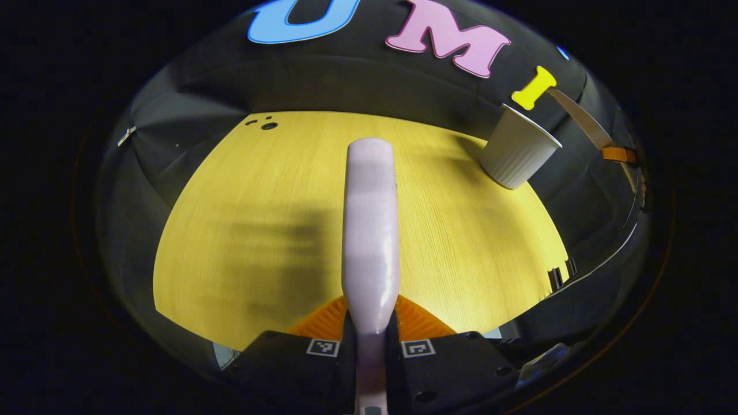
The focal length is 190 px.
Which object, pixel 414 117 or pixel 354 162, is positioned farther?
pixel 414 117

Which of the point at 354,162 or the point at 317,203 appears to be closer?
the point at 354,162

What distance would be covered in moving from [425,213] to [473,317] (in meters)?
0.248

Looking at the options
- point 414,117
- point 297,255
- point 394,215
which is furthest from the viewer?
point 414,117

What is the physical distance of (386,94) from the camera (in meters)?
0.515

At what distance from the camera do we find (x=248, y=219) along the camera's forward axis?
274mm

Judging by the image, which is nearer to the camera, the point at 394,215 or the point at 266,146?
the point at 394,215

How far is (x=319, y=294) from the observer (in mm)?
226

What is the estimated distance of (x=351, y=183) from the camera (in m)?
0.127

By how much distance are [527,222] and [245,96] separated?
1.070m

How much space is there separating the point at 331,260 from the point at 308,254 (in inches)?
1.45

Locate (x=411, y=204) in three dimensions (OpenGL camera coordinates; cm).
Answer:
(8.7, 1.4, -36.6)

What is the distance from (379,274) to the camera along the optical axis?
0.103 metres

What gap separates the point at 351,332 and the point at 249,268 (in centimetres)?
21.9

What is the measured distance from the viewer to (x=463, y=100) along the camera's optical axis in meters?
0.499

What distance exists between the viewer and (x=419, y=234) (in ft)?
1.057

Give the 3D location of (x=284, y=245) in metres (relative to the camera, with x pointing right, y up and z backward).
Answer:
(-0.132, -0.063, -0.262)

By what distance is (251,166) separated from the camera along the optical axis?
13.91 inches

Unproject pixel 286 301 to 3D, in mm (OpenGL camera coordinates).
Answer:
(-115, -143, -209)

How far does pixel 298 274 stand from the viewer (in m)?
0.239

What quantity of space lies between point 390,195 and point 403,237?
0.672 ft

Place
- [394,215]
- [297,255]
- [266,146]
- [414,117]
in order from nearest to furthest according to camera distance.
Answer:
1. [394,215]
2. [297,255]
3. [266,146]
4. [414,117]

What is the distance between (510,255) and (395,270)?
1.275 ft
